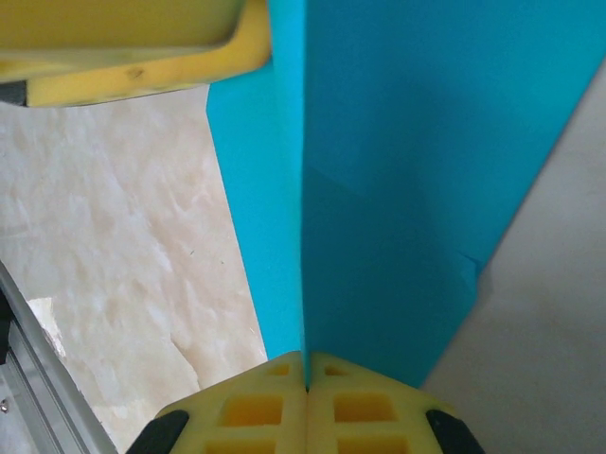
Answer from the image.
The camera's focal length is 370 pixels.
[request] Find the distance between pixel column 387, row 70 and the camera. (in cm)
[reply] Approx. 7.9 centimetres
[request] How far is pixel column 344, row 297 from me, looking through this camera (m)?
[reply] Approx. 0.091 metres
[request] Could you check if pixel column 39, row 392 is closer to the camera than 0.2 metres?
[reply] No
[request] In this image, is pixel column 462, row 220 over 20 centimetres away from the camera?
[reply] No
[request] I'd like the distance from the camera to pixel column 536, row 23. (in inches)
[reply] Approx. 2.6 inches
